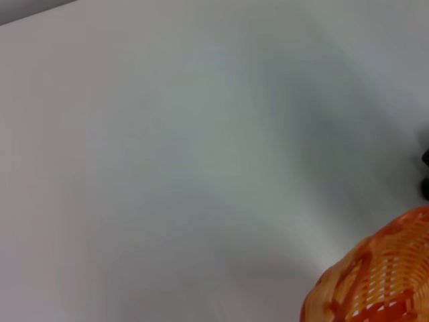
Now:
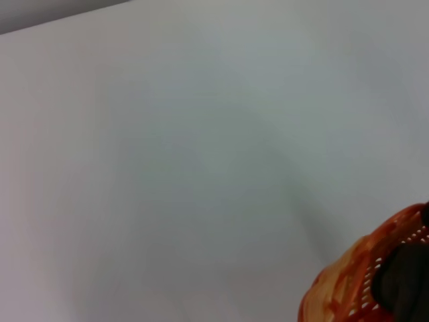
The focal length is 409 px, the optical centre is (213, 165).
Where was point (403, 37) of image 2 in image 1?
[392, 24]
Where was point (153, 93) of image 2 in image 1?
[149, 90]
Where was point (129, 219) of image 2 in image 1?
[130, 211]
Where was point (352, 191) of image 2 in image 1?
[343, 178]
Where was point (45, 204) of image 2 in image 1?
[52, 199]
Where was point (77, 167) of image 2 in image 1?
[80, 163]
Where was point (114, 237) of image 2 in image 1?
[118, 228]
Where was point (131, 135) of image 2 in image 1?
[129, 132]
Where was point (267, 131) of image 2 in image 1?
[259, 123]
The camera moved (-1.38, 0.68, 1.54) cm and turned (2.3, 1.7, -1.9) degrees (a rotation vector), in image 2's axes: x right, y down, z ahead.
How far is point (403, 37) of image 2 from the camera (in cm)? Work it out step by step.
Match in image 1: (392, 24)
Lens distortion: small
With the camera's turn undone = (392, 24) rotated by (-2.3, -1.7, 1.9) degrees = (380, 49)
Shift in x = 380 - 403 = -23 px
Pixels from centre = 380 - 213 = 167 px
Depth = (focal length * move right - pixels from centre * move ahead) / shift = (409 * (-1.38) - 167 * 1.54) / (-23) = (-564.42 - 257.18) / (-23) = -821.6 / (-23) = 35.7 cm
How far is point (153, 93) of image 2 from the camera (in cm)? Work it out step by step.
Match in image 1: (149, 90)
Lens distortion: small
With the camera's turn undone = (149, 90) rotated by (-2.3, -1.7, 1.9) degrees = (139, 104)
Shift in x = 139 - 153 = -14 px
Pixels from centre = 139 - 213 = -74 px
Depth = (focal length * move right - pixels from centre * move ahead) / shift = (409 * (-1.38) - (-74) * 1.54) / (-14) = (-564.42 - (-113.96)) / (-14) = -450.46 / (-14) = 32.2 cm
